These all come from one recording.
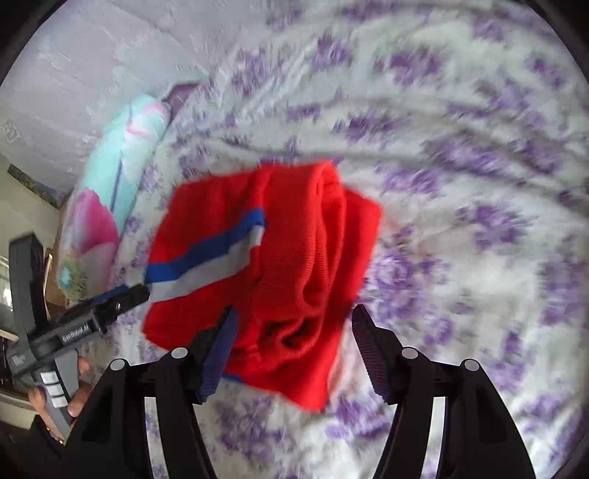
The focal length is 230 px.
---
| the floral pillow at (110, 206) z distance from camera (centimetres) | 28 |
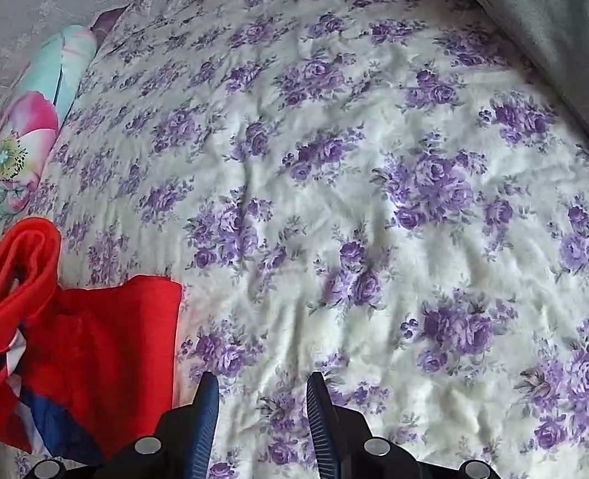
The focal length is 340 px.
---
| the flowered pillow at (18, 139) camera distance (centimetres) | 43 |
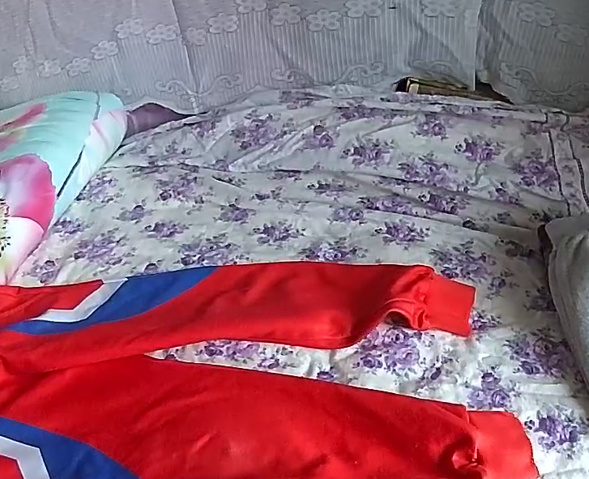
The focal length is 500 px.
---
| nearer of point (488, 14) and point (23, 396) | point (23, 396) |
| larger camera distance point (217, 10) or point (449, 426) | point (217, 10) |
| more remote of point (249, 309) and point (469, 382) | point (249, 309) |
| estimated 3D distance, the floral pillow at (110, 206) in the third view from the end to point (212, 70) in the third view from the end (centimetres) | 28 |
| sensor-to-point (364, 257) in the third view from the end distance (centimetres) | 14 |
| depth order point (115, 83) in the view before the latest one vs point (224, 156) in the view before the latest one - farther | point (115, 83) in the view before the latest one |
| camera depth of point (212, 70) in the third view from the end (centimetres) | 27 |
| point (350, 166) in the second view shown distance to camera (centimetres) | 23 |
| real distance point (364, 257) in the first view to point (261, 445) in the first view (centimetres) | 18 |
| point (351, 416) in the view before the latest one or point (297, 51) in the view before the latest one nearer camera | point (351, 416) in the view before the latest one |
